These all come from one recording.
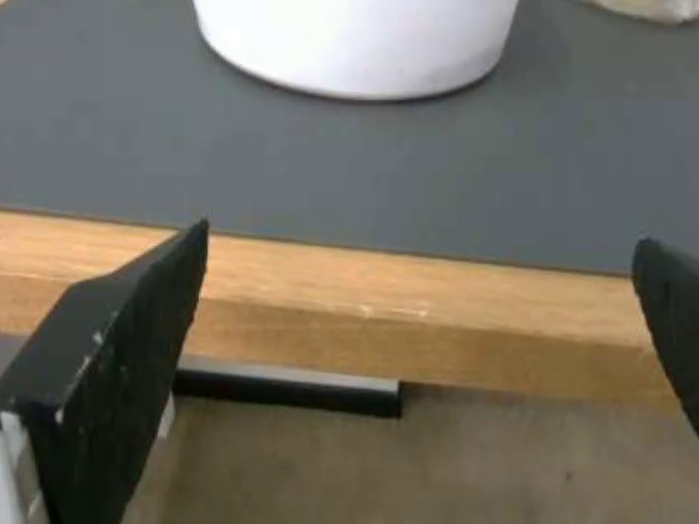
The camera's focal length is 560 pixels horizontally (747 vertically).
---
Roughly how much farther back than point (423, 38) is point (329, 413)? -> 92.6 centimeters
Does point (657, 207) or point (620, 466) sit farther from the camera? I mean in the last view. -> point (620, 466)
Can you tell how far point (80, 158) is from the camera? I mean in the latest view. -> 22.5 centimeters
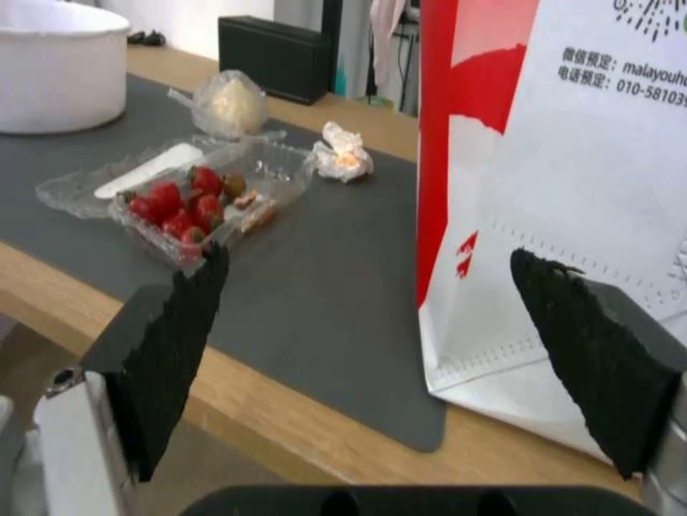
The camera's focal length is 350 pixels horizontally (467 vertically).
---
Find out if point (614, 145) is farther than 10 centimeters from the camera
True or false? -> true
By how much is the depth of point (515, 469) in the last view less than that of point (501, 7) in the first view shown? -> 6.9 centimeters
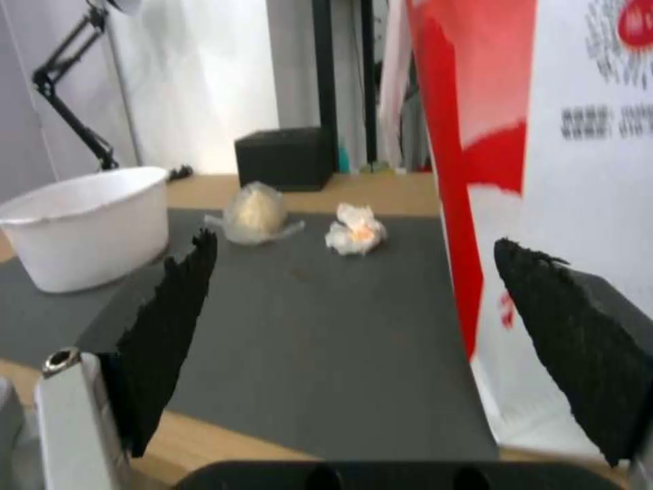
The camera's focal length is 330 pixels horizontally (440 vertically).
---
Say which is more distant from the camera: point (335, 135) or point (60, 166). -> point (60, 166)
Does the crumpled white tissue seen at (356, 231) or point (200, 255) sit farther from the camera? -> the crumpled white tissue seen at (356, 231)
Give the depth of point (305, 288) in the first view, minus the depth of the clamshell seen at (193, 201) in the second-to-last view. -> -12.3 centimeters
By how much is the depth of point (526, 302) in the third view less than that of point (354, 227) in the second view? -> 27.6 centimeters
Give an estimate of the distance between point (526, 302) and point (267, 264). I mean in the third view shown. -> 39.6 centimeters
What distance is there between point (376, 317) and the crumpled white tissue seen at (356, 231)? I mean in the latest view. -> 14.6 centimeters
